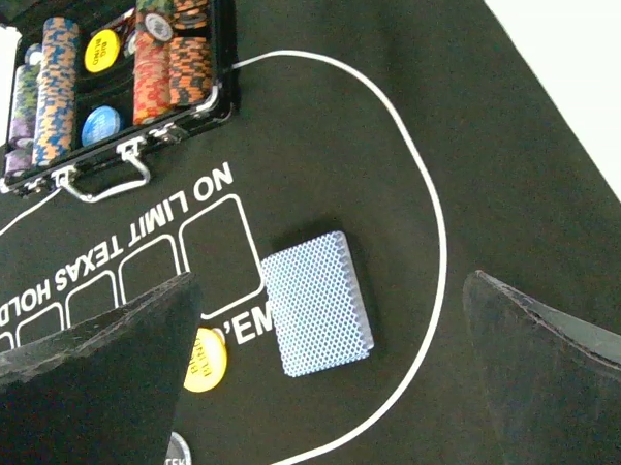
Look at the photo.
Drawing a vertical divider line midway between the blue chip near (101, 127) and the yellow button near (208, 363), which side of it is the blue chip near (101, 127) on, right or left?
Left.
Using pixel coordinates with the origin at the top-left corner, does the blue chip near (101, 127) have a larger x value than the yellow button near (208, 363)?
No.
